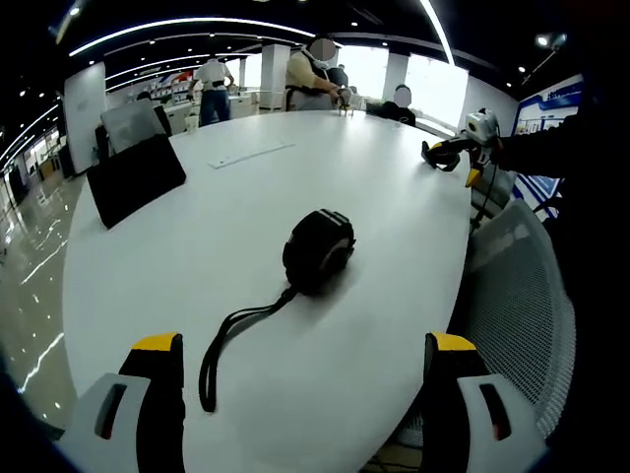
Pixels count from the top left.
Operator: Locate a tape measure and estimate the distance from the camera (cm). Return JSON.
Robot: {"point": [320, 248], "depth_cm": 20}
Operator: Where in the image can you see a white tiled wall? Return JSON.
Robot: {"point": null}
